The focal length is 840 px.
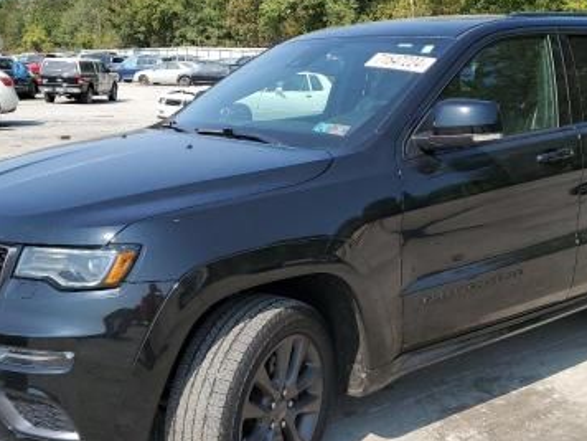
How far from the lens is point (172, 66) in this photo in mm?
41138

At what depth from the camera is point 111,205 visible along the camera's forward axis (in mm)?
2746

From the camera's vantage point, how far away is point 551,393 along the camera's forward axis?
4.17m

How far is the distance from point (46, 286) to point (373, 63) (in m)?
1.83

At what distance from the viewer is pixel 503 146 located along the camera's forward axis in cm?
370

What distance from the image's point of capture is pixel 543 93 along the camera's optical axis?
400 centimetres

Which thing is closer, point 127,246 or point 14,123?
point 127,246

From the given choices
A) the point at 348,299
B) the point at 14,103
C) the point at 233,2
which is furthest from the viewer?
the point at 233,2

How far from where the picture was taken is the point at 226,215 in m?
2.80

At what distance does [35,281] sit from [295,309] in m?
0.89

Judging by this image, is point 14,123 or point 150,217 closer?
point 150,217

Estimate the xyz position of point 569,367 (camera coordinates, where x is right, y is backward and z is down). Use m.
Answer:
(1.51, -4.52, 0.80)

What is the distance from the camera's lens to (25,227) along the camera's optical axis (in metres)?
2.72

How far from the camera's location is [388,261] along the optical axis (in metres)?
3.23

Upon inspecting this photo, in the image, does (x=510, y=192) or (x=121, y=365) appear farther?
(x=510, y=192)

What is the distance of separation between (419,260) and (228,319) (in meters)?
0.90

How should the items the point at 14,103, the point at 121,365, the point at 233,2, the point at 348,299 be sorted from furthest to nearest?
the point at 233,2, the point at 14,103, the point at 348,299, the point at 121,365

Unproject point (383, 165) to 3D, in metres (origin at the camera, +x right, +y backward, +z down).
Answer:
(0.35, -3.25, -0.21)

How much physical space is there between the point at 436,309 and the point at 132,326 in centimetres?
137

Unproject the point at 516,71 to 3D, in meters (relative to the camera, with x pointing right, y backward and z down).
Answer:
(1.03, -3.92, -0.68)

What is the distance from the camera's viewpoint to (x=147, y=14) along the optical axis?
79324 millimetres

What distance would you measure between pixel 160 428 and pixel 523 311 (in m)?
1.84

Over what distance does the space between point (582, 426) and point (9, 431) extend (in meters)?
2.51
